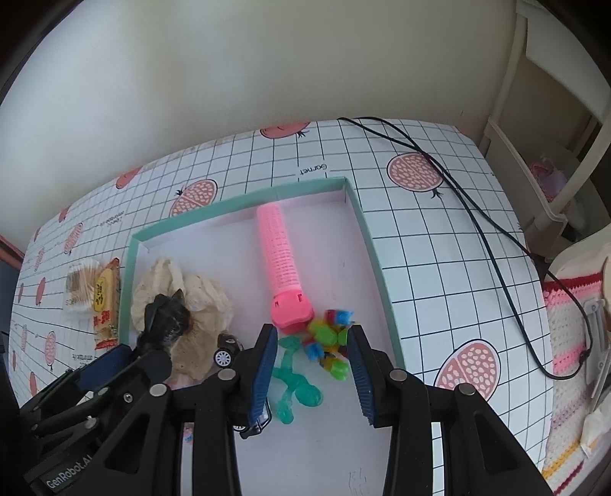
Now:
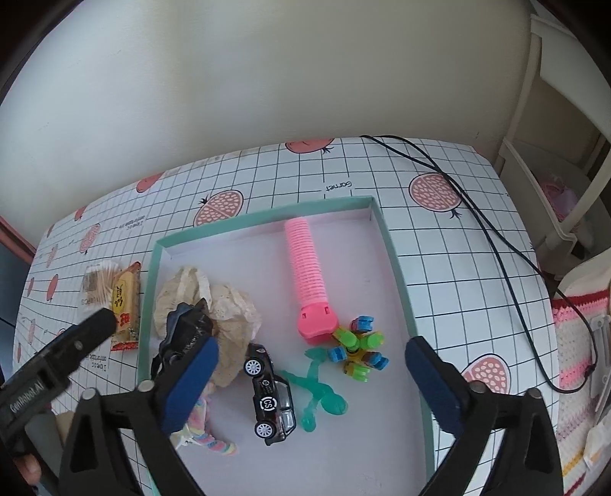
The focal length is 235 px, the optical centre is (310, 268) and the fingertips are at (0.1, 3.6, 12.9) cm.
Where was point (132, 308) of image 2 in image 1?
[112, 305]
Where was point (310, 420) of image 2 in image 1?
[286, 412]
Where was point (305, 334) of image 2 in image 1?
[278, 323]
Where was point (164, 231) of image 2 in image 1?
[142, 225]
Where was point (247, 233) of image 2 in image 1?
[221, 221]
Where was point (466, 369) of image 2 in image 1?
[452, 355]
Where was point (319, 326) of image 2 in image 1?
[292, 315]
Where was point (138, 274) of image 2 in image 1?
[117, 270]
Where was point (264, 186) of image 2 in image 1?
[238, 174]
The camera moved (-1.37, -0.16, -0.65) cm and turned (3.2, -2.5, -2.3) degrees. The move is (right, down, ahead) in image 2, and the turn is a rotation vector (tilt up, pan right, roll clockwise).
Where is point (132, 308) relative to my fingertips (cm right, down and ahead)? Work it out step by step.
In image 1: (112, 305)
Lens distortion: too large to triangulate
Depth by eye ≈ 19.6 cm
Right of the camera ≈ -19.0 cm
Down from the camera ≈ 4.3 cm
From the fingertips = (right, down, depth) − fingertips = (-19.0, 4.3, 19.6) − (0.1, 3.6, 12.9) = (-19.1, 0.7, 6.7) cm
If I closed now, would that point be between the fingertips? no
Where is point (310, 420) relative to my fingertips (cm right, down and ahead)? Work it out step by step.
In image 1: (286, 412)
Lens distortion: too large to triangulate
Depth by eye ≈ 14.0 cm
Right of the camera ≈ 0.0 cm
Down from the camera ≈ 10.7 cm
From the fingertips = (right, down, depth) − fingertips = (0.0, 10.7, 14.0) − (0.1, 3.6, 12.9) = (-0.1, 7.1, 1.1) cm
If I closed now, would that point be between the fingertips? no
